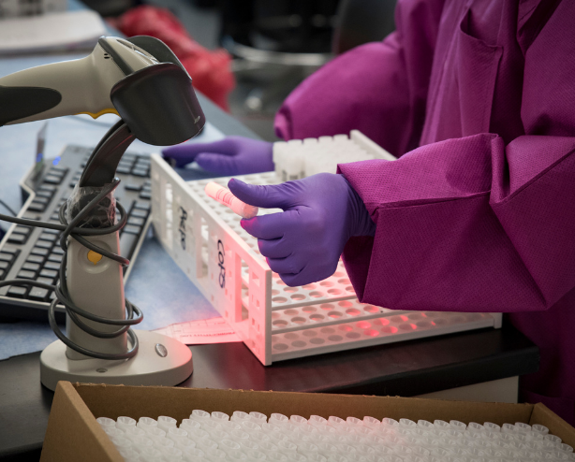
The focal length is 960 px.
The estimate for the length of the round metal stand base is twelve centimetres.
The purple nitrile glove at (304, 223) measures eleven centimetres across.
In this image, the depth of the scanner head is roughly sixty-six centimetres.
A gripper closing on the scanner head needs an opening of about seven centimetres.
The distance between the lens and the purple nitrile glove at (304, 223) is seventy-six centimetres.
